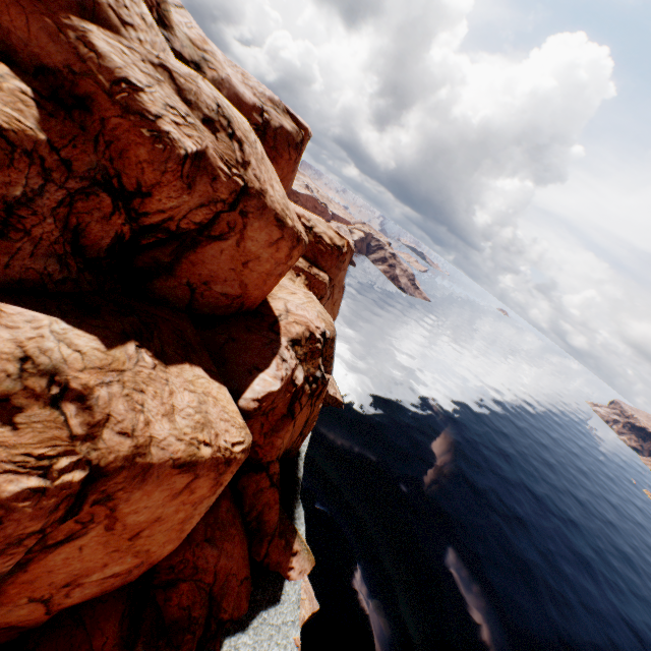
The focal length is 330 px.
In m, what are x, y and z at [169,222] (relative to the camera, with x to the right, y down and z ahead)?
(-8.06, -5.33, 16.81)

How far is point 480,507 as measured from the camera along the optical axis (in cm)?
4962

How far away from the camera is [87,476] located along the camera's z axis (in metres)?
11.2

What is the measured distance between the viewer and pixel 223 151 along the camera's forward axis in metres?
18.2

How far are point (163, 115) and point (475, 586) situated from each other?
169ft

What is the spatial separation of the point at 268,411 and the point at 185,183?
14777 mm

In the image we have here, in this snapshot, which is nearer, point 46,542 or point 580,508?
point 46,542

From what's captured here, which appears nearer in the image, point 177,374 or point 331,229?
point 177,374

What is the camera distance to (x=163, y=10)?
1783cm

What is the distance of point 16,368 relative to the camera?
10.2m

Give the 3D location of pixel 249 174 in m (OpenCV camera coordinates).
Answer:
(-4.62, -9.22, 19.86)

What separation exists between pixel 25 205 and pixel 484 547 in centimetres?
5595

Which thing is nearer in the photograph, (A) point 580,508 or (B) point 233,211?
(B) point 233,211

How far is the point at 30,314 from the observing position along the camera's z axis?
11.2 metres

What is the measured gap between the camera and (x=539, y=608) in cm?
4006

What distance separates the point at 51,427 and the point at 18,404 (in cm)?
117

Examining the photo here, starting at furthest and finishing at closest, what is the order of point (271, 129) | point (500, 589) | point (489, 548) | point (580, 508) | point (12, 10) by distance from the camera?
1. point (580, 508)
2. point (489, 548)
3. point (500, 589)
4. point (271, 129)
5. point (12, 10)

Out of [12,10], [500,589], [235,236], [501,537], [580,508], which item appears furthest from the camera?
[580,508]

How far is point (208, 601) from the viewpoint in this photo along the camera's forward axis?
64.3ft

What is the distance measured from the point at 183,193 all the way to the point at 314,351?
15.4 metres

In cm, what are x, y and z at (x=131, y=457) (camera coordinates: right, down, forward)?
(-738, 502, 1240)

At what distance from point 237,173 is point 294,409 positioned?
55.3 feet

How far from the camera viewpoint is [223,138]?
18250mm
